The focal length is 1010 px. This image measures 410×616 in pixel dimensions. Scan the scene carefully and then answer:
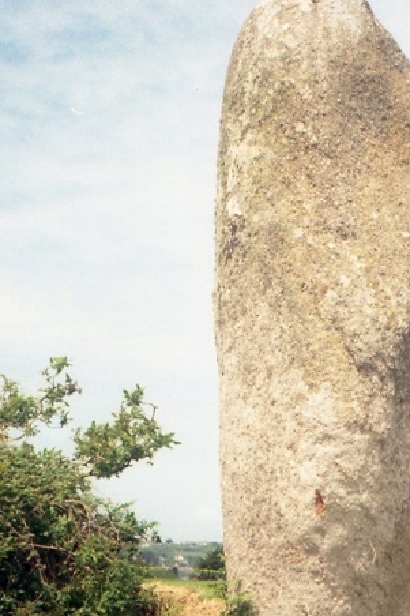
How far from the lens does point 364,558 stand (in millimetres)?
9237

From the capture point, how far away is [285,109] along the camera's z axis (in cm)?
1032

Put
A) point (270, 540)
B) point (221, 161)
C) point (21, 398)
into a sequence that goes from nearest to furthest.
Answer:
point (270, 540), point (221, 161), point (21, 398)

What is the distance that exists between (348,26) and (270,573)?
5.63 meters

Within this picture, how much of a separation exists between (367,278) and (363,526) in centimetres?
234

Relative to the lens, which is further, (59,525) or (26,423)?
(26,423)

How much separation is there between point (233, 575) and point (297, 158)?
165 inches

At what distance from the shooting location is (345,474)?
9.21m

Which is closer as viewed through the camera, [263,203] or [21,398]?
[263,203]

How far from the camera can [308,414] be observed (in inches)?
369

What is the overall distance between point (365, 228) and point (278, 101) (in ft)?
5.44

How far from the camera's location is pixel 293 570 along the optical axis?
9.29m

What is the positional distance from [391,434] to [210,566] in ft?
28.9

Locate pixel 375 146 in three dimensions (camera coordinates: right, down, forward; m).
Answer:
(1.74, -1.65, 10.24)

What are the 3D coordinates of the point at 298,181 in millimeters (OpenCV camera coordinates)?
(941, -1258, 10054)

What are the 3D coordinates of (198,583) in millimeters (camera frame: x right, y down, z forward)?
(-95, 4083, 14957)

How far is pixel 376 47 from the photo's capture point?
418 inches

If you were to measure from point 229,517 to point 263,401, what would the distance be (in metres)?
1.24

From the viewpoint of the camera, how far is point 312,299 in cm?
963

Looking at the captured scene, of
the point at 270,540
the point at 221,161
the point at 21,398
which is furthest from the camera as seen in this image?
the point at 21,398

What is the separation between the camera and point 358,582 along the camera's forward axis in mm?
9222

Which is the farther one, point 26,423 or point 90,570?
point 26,423

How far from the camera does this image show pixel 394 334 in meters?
9.50
